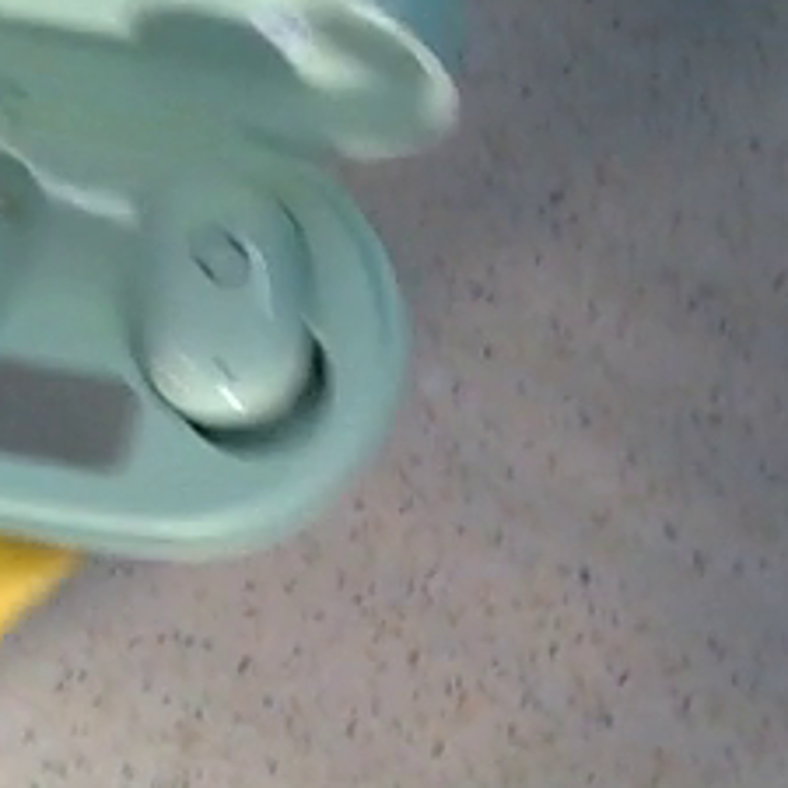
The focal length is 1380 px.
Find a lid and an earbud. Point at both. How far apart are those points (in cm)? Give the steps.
Lid: at (278, 36), depth ≈ 12.7 cm
Earbud: at (222, 337), depth ≈ 12.0 cm
Difference across the image ≈ 2.8 cm
Depth difference = 12.7 - 12.0 = 0.7 cm
Distance = sqrt(difference across the image^2 + depth difference^2) = sqrt(2.8^2 + 0.7^2) = 2.9 cm
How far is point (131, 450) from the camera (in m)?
0.120
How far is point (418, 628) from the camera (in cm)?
37.7
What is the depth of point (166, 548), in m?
0.123
